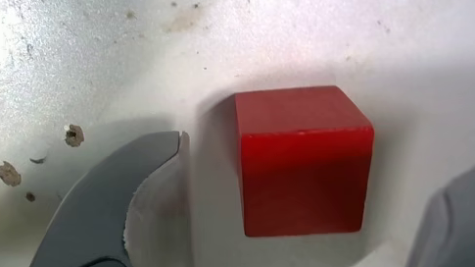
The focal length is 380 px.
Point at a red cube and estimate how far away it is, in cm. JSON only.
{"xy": [306, 137], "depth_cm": 11.3}
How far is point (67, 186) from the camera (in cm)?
17.6
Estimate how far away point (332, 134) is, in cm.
11.2
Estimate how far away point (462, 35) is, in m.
0.134
